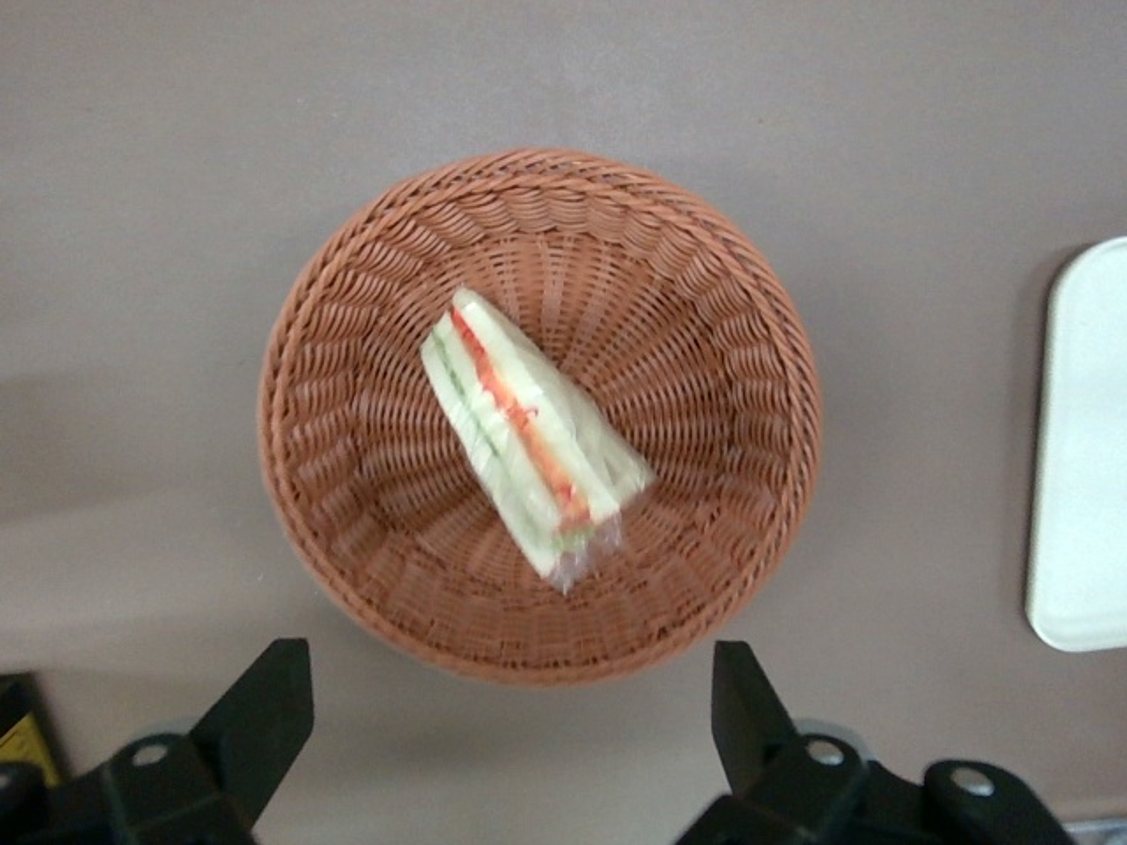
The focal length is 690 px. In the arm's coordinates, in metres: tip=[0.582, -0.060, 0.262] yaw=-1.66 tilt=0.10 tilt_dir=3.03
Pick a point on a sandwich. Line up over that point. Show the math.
Sandwich: pixel (530, 442)
Where the gripper would land: (539, 464)
Error right in the picture ≈ -0.004 m
Error up in the picture ≈ 0.008 m
Picture right, in the arm's axes = (cos(yaw), sin(yaw)) = (cos(-1.66), sin(-1.66)) = (-0.089, -0.996)
Picture up, in the arm's axes = (-sin(yaw), cos(yaw)) = (0.996, -0.089)
Move = error right × picture right + error up × picture up = -0.004 × (-0.089, -0.996) + 0.008 × (0.996, -0.089) = (0.008, 0.003) m
New position = tip + move = (0.582, -0.060) + (0.008, 0.003) = (0.590, -0.057) m
Length of the move = √(0.008² + 0.003²) = 0.009 m
Lined up already (within 0.02 m)? 0.009 < 0.02, so yes
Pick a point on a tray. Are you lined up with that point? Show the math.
Tray: pixel (1078, 458)
Where the gripper would land: (539, 464)
Error right in the picture ≈ 0.326 m
Error up in the picture ≈ -0.038 m
Picture right, in the arm's axes = (cos(yaw), sin(yaw)) = (cos(-1.66), sin(-1.66)) = (-0.089, -0.996)
Picture up, in the arm's axes = (-sin(yaw), cos(yaw)) = (0.996, -0.089)
Move = error right × picture right + error up × picture up = 0.326 × (-0.089, -0.996) + (-0.038) × (0.996, -0.089) = (-0.067, -0.321) m
New position = tip + move = (0.582, -0.060) + (-0.067, -0.321) = (0.515, -0.381) m
Length of the move = √((-0.067)² + (-0.321)²) = 0.328 m
Lined up (within 0.02 m)? 0.328 ≥ 0.02, so no
